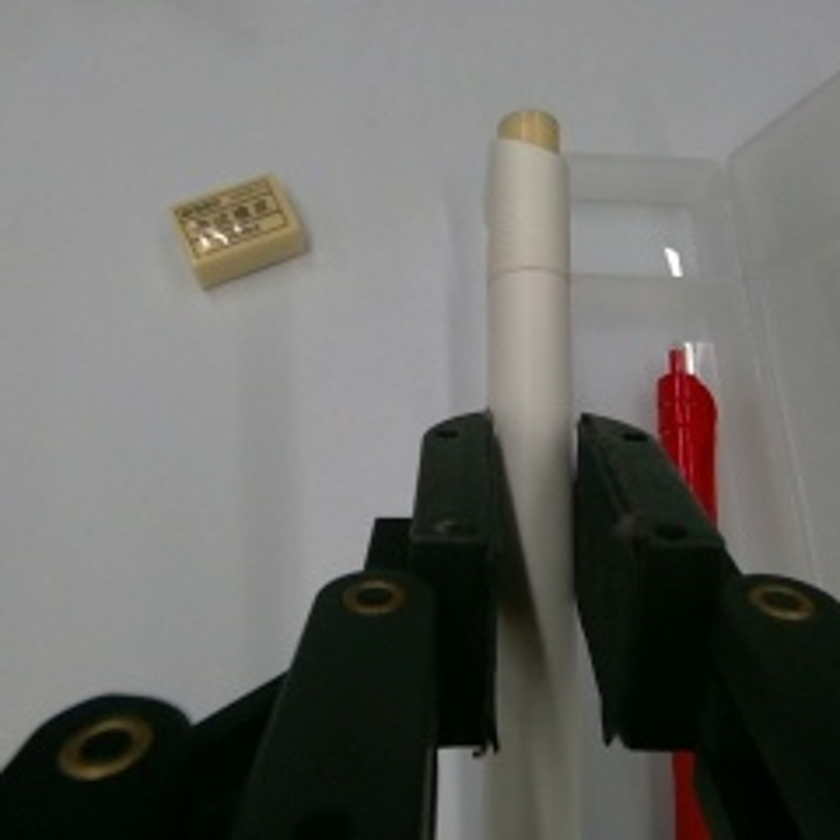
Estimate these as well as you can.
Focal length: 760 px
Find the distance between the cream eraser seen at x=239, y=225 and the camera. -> Roughly 21.2 centimetres
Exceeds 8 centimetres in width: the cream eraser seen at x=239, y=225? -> Nope
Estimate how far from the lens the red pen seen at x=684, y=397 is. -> Roughly 20.6 centimetres
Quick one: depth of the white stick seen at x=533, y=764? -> Roughly 8.4 centimetres
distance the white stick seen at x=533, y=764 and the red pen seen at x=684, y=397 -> Roughly 14.0 centimetres
